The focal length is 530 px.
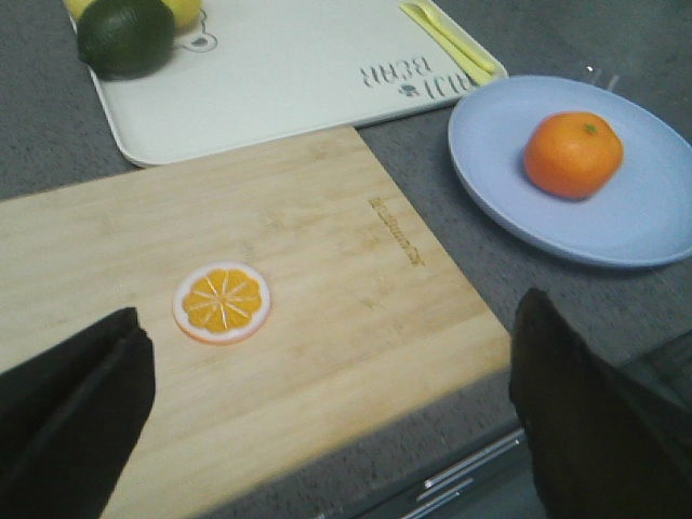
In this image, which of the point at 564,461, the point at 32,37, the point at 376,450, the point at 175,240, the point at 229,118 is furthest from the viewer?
the point at 32,37

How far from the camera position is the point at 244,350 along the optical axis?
30.9cm

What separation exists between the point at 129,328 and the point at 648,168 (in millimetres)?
498

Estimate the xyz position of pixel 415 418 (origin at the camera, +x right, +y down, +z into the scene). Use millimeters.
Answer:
(40, 107, 312)

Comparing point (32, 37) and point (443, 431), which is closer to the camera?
point (443, 431)

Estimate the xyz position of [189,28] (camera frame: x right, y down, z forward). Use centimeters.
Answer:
(-15.7, -20.7, 53.4)

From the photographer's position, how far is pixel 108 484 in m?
0.085

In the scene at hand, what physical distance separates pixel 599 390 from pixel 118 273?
30.7cm

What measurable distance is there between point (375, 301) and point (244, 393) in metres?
0.100

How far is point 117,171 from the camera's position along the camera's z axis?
1.308 feet

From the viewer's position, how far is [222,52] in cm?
51.6

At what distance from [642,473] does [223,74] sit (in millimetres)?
487

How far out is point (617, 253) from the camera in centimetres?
40.5

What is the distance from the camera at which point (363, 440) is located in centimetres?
30.0

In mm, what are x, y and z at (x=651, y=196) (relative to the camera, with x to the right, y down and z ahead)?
(260, -33, 456)

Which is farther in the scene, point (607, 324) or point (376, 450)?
point (607, 324)

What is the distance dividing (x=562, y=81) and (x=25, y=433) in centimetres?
53.5

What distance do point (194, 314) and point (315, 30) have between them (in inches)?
14.43

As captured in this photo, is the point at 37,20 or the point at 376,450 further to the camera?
the point at 37,20

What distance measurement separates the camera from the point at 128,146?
414 mm

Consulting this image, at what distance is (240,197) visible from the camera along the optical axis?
0.383 meters

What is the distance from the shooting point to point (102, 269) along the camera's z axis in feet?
1.077

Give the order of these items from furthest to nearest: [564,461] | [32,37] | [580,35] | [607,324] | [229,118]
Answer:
[580,35] → [32,37] → [229,118] → [607,324] → [564,461]
